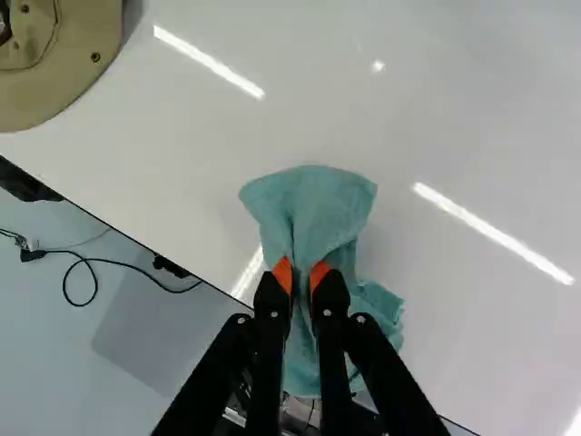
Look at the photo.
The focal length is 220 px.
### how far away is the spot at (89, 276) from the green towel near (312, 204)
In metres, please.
Approx. 1.361 m

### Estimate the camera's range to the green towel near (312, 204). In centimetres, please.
Approx. 16.2 cm

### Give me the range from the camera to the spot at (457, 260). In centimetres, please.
Approx. 24.7 cm

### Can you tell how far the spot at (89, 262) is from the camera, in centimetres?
Approx. 102.5 cm

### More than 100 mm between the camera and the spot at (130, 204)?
Yes

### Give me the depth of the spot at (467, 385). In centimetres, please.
Approx. 24.2 cm

